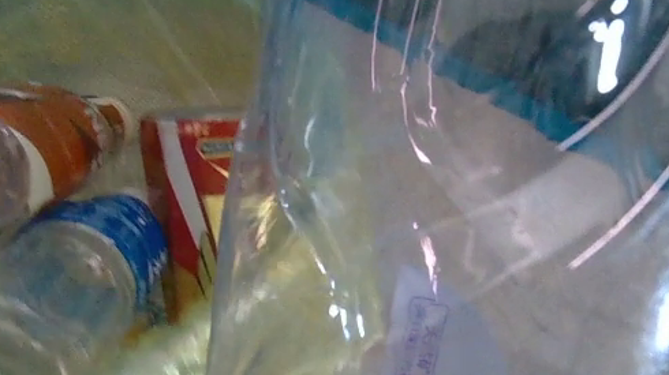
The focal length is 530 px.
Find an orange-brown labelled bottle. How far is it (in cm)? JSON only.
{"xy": [8, 157], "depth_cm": 19.8}
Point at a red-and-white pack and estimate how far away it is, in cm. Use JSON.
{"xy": [186, 177], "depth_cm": 25.3}
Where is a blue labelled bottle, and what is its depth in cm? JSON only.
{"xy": [90, 259], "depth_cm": 22.0}
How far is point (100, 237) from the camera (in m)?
0.221
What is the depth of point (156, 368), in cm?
15.1
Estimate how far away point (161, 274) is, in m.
0.261
